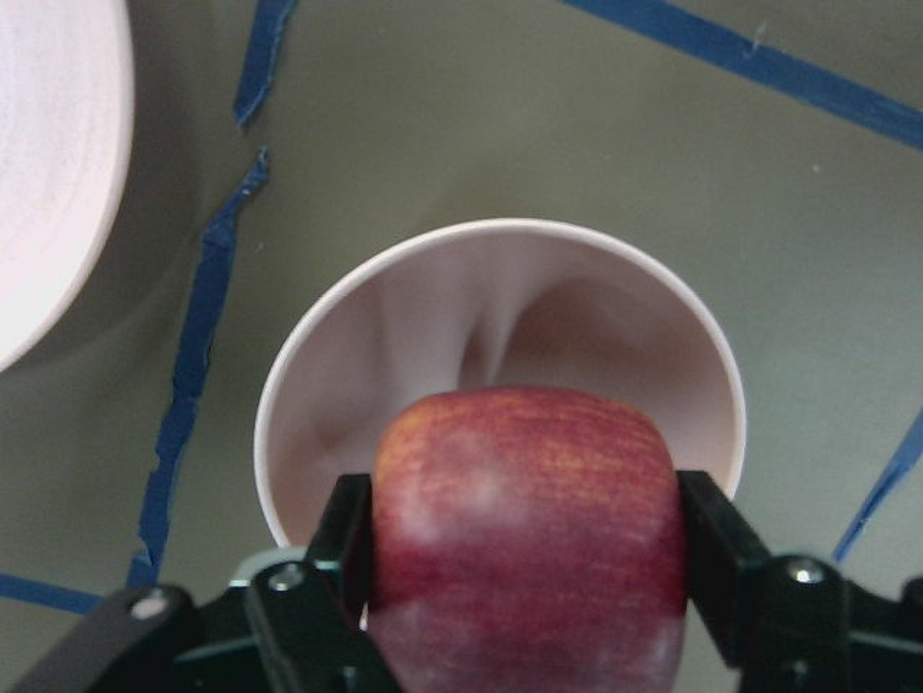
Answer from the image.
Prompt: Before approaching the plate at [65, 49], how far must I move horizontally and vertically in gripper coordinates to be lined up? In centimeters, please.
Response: left 11.2, then up 10.7

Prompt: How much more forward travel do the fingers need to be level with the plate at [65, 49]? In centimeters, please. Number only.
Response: 2.5

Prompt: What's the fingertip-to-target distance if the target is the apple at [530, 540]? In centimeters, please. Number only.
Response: 3.2

